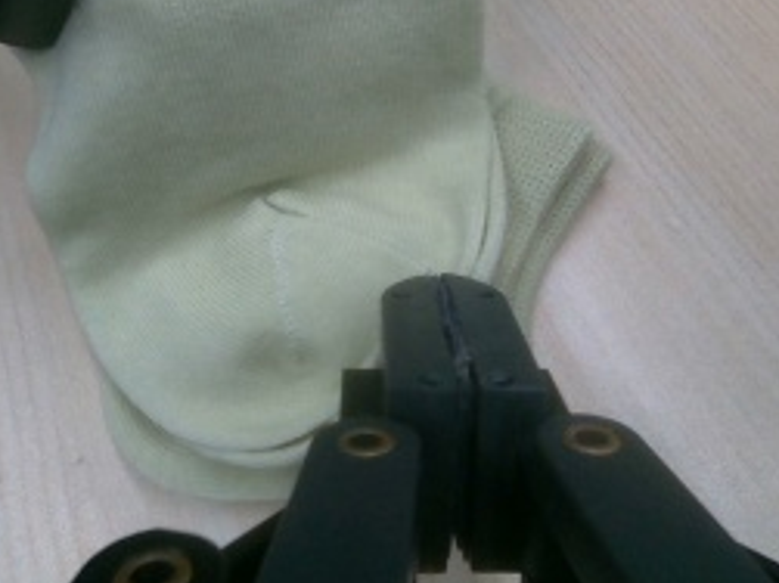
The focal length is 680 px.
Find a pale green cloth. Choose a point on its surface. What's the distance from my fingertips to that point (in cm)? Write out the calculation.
Where the fingertips would meet: pixel (427, 324), depth ≈ 11.2 cm
Pale green cloth: pixel (287, 159), depth ≈ 10.8 cm
Ahead = object depth - fingertip depth = 10.8 - 11.2 = -0.4 cm
Right of the fingertips ≈ -2.3 cm
Down from the fingertips ≈ -2.7 cm
Straight-line distance = √(ahead² + right² + down²) = √((-0.4)² + (-2.3)² + (-2.7)²) = 3.6 cm
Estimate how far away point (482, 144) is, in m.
0.129
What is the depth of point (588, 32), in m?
0.149
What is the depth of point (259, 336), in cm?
10.3
